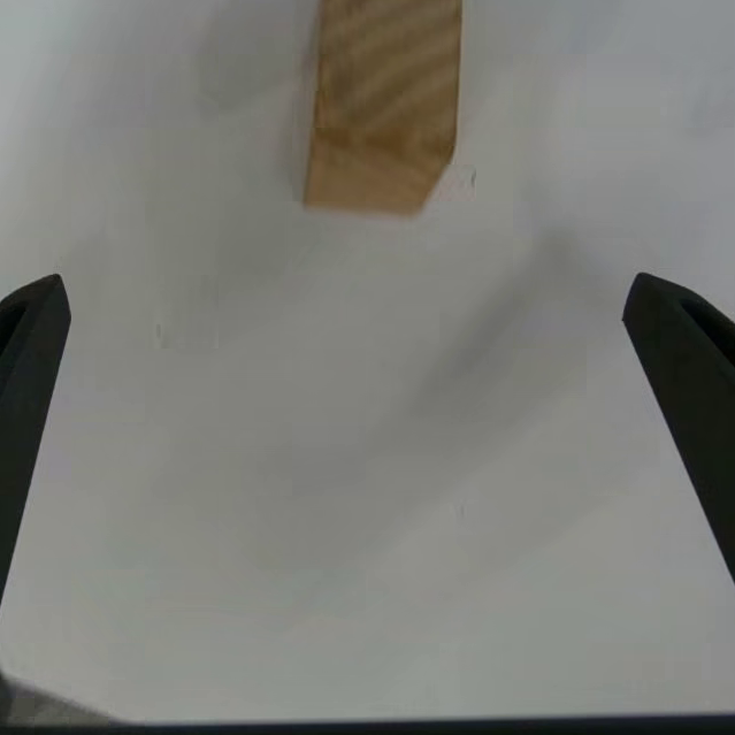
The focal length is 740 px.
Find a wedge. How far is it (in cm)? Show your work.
Location: (383, 92)
Opposite edges: (315, 84), (459, 96)
Size in pixels = √((459 − 315)² + (96 − 84)²) = 144 px
Physical size ≈ 2.5 cm
Depth = focal length × physical size ÷ size in pixels = 740 × 2.5 ÷ 144 = 12.8 cm
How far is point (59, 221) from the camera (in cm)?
16.7
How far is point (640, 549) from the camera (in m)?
0.223
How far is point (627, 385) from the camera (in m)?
0.188
